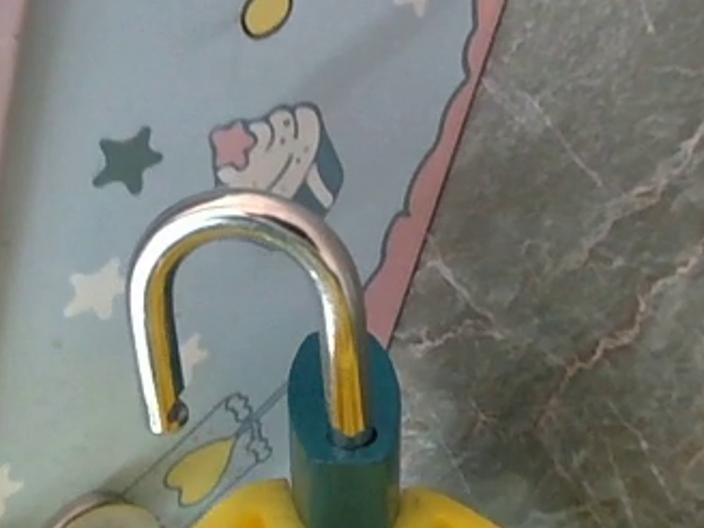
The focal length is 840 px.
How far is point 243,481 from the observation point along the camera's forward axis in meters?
0.11

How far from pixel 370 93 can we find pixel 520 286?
30 mm

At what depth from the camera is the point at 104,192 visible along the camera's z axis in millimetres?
77

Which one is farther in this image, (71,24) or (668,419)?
(668,419)

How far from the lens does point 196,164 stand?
0.08 metres

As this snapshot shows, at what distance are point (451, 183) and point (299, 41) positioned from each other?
0.114 feet

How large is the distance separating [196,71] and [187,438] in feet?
0.15

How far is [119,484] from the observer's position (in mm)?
97

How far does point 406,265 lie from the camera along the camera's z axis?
0.11 m

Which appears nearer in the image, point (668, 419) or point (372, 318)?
point (668, 419)

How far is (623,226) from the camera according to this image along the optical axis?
0.09 meters

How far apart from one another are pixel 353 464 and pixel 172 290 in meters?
0.02

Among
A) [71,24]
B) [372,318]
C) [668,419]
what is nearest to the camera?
[71,24]

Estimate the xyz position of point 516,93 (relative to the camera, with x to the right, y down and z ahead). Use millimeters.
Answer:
(20, -21, 102)

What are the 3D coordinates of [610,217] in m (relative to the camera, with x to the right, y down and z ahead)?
(0.029, -0.005, 0.094)

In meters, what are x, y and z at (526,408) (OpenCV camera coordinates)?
(0.021, 0.018, 0.103)

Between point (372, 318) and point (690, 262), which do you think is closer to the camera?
point (690, 262)

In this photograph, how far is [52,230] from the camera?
0.249 ft

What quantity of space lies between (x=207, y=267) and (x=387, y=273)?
0.099 feet

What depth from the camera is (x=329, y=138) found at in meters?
0.09

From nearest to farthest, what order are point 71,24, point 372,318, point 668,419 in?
point 71,24 < point 668,419 < point 372,318

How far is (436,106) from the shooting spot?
0.10 m
